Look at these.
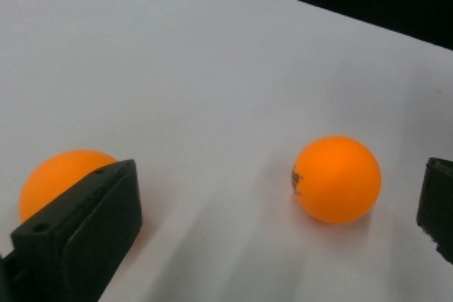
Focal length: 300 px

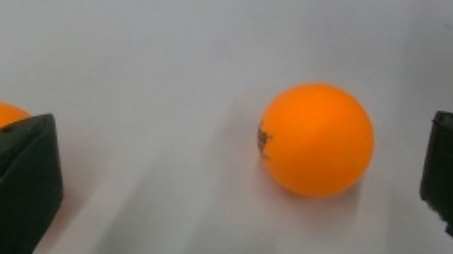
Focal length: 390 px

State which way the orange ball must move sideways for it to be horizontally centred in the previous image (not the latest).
Left
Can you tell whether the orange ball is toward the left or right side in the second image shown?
Right
